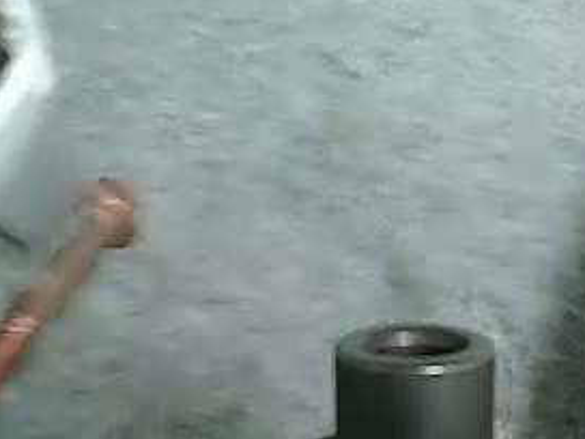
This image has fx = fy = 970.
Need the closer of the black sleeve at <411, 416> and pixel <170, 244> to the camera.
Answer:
the black sleeve at <411, 416>
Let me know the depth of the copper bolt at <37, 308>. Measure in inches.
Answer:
9.3 in
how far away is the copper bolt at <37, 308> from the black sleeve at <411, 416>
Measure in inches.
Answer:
5.7 in
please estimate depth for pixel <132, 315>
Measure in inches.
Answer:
9.6 in
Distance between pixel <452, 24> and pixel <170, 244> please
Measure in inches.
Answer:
5.6 in
